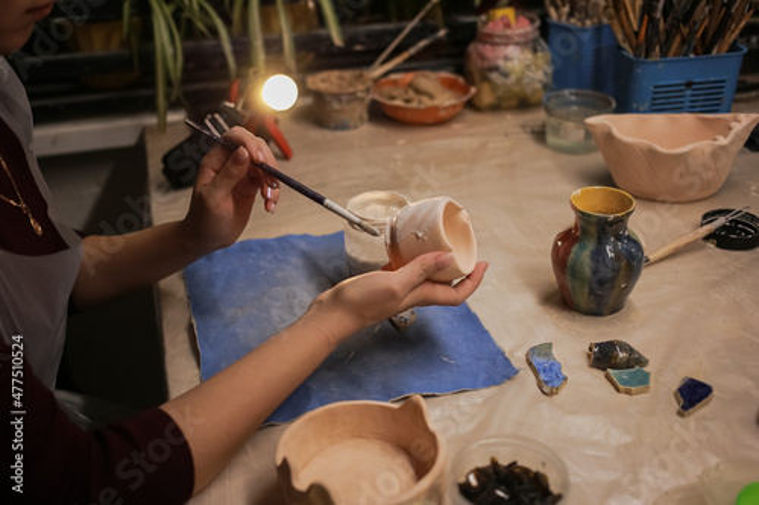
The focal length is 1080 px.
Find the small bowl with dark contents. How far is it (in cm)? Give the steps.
Pixel: (507, 473)
Opposite edges: (450, 473), (568, 473)
Apparent size = 568 - 450 = 118 px
Actual size ~ 9.4 cm
Depth = focal length * actual size / apparent size = 1080 * 9.4 / 118 = 86.0 cm
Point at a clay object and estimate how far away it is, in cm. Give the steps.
Pixel: (598, 252)
Opposite edges: (592, 314), (604, 187)
Apparent size = sqrt((604 - 592)**2 + (314 - 187)**2) = 128 px
Actual size ~ 12.1 cm
Depth = focal length * actual size / apparent size = 1080 * 12.1 / 128 = 102.1 cm
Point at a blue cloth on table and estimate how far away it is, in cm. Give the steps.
Pixel: (365, 360)
Opposite edges: (185, 278), (513, 375)
Apparent size = sqrt((513 - 185)**2 + (375 - 278)**2) = 342 px
Actual size ~ 32.7 cm
Depth = focal length * actual size / apparent size = 1080 * 32.7 / 342 = 103.3 cm
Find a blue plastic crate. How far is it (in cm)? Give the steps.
Pixel: (677, 82)
Opposite edges: (615, 87), (736, 78)
Apparent size = sqrt((736 - 615)**2 + (87 - 78)**2) = 121 px
Actual size ~ 15.5 cm
Depth = focal length * actual size / apparent size = 1080 * 15.5 / 121 = 138.3 cm
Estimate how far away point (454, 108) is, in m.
1.496
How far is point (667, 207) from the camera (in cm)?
123.7
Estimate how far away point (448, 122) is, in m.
1.523
